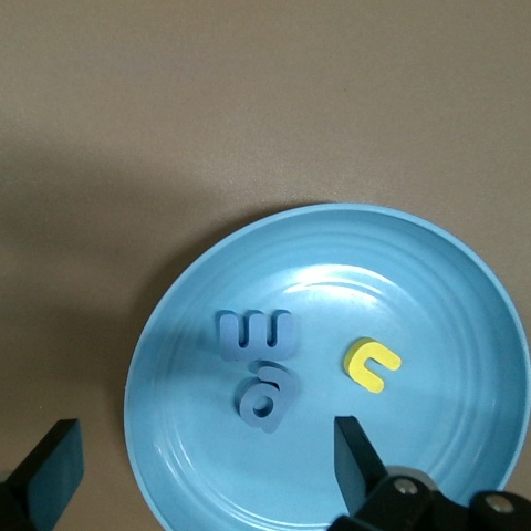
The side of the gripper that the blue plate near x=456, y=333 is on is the right.
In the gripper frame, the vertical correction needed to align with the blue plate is 1.9 centimetres up.
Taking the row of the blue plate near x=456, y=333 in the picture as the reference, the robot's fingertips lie below it.
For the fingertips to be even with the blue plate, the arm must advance 5.8 centimetres.
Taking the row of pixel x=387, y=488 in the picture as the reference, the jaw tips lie above it.
